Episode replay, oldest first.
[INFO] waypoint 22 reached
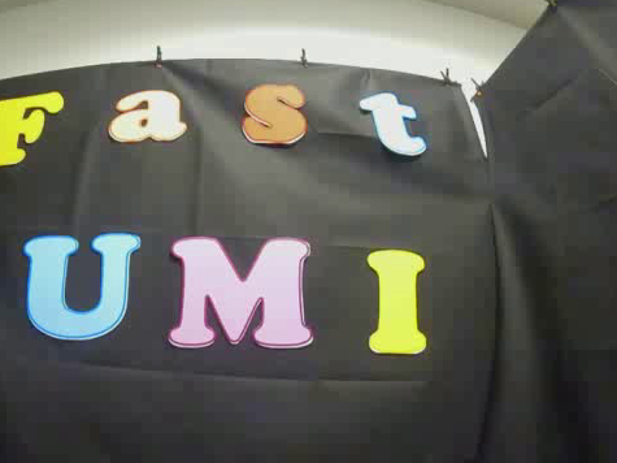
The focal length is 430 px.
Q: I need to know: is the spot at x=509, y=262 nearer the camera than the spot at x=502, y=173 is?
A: yes
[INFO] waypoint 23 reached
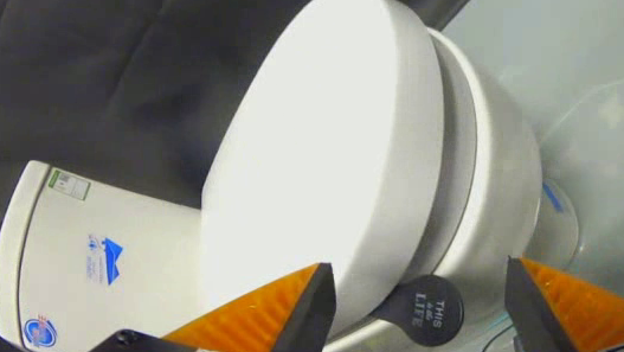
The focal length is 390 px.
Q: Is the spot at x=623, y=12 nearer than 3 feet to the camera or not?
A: yes
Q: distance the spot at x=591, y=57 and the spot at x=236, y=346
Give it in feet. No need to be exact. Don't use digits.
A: two feet
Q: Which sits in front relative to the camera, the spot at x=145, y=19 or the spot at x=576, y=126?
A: the spot at x=576, y=126
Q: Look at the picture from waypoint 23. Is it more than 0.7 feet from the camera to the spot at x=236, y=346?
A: no
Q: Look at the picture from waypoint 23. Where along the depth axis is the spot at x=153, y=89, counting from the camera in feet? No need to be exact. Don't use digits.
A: three feet
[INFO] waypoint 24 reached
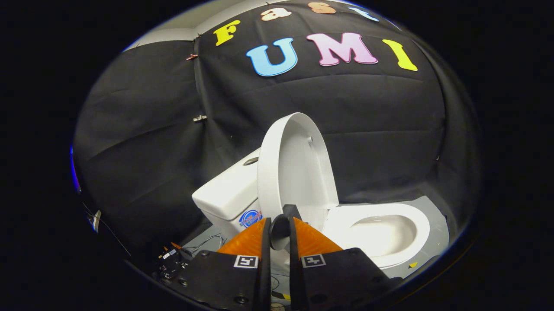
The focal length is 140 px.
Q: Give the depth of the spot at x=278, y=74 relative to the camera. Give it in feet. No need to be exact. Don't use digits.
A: two feet
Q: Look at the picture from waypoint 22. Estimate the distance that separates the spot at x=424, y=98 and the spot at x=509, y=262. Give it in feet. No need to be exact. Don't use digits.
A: three feet
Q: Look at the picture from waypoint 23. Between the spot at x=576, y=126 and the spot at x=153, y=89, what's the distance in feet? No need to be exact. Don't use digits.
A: three feet
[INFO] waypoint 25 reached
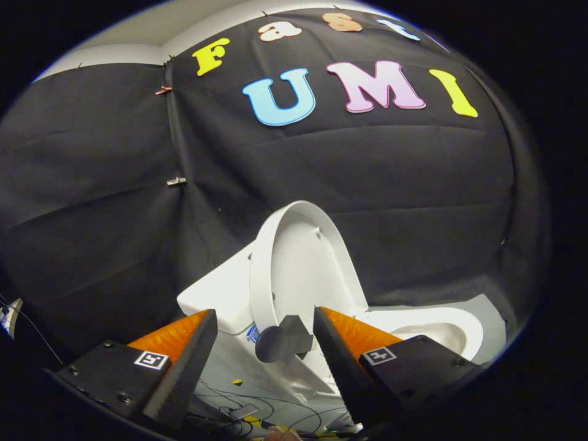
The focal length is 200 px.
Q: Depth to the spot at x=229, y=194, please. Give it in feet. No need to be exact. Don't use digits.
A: three feet
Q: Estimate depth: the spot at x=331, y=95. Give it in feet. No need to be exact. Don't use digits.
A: two feet
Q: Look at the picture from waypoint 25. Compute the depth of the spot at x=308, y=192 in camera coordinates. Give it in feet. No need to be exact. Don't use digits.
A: three feet
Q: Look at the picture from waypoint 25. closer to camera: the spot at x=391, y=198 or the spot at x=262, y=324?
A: the spot at x=262, y=324
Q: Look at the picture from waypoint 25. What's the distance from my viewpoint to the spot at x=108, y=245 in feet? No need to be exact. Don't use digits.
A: two feet
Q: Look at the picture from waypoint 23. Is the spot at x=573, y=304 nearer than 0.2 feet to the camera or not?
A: no
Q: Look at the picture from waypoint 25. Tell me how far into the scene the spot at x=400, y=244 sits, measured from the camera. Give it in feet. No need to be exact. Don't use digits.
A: three feet
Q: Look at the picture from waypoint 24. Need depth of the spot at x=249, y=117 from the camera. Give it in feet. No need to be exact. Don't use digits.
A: three feet
